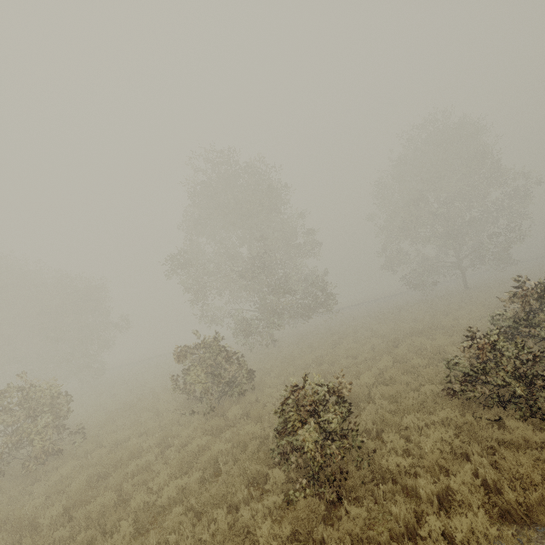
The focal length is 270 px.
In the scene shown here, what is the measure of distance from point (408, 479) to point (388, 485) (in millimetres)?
422

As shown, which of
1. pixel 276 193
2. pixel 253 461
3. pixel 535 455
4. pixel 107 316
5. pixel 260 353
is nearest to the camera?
pixel 535 455

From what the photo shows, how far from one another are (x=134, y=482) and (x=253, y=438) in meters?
3.32

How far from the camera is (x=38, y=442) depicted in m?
9.87

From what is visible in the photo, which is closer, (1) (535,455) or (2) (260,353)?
(1) (535,455)

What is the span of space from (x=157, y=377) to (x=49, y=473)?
50.9 ft

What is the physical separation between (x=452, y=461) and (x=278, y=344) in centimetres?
2222

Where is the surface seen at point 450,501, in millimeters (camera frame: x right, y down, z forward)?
(3087, 3991, 4738)

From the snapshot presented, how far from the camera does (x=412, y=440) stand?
6.47 meters

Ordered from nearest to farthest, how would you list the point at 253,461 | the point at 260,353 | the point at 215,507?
the point at 215,507 → the point at 253,461 → the point at 260,353

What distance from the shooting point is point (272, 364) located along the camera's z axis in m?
16.7

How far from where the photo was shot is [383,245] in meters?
33.9

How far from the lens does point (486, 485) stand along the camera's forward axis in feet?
16.1

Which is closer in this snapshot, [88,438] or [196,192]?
[88,438]

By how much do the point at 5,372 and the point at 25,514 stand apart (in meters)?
27.9

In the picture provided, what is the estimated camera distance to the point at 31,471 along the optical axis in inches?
370

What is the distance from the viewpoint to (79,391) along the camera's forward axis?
26.6 meters

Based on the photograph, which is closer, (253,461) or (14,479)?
(253,461)

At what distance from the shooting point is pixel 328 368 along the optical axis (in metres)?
13.8

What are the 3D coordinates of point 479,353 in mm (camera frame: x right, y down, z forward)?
(4943, 1939, 6496)

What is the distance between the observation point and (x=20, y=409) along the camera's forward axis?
10.3 m

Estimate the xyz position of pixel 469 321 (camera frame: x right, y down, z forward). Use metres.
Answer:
(11.45, 2.84, 15.83)
